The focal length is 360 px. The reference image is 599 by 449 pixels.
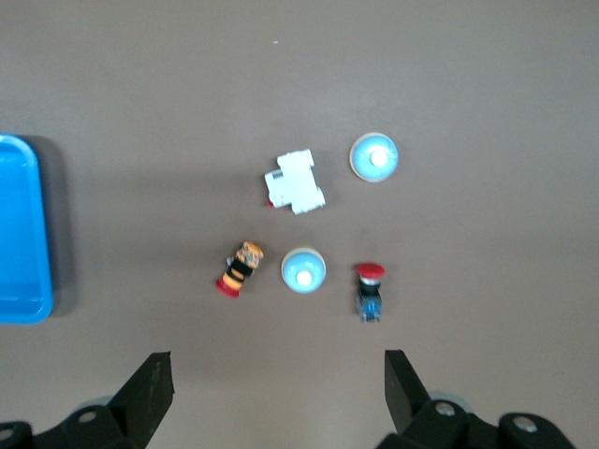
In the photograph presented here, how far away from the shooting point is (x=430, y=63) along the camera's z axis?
0.472 meters

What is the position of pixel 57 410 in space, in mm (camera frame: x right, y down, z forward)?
(-394, 298, 579)

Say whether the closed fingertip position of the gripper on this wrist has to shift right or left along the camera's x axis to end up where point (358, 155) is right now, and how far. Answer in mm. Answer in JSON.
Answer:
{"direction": "right", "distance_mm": 85}

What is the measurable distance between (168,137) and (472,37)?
16.55 inches

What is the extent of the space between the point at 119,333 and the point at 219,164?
0.305 meters

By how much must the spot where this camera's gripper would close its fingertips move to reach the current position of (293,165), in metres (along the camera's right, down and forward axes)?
(0.000, -0.138, 0.301)

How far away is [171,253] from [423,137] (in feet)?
1.281

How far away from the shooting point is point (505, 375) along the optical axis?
1.895 feet

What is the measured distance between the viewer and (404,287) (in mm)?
542

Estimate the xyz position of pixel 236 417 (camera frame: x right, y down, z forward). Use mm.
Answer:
(-107, 313, 587)

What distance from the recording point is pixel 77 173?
0.496 m

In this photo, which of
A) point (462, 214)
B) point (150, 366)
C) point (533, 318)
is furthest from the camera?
point (533, 318)

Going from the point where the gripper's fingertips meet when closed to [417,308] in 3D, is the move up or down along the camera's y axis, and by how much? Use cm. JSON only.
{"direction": "down", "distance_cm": 6.5}

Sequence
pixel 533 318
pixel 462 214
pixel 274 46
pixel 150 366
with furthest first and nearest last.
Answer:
pixel 533 318 > pixel 462 214 > pixel 274 46 > pixel 150 366

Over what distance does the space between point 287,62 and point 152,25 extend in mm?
178

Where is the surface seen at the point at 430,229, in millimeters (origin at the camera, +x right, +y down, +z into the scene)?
(185, 5, 522)

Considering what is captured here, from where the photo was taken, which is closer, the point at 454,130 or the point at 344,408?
the point at 454,130

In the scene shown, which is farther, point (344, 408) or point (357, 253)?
point (344, 408)

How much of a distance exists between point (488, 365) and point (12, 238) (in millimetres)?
742

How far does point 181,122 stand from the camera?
1.586ft

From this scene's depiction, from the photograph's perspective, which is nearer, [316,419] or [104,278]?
[104,278]

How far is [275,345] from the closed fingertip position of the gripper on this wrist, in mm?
417

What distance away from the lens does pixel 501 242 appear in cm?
52.8

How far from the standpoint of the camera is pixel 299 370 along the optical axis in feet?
1.871

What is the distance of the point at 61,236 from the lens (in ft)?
1.690

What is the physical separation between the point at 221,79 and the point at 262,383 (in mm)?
455

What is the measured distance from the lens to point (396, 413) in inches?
5.16
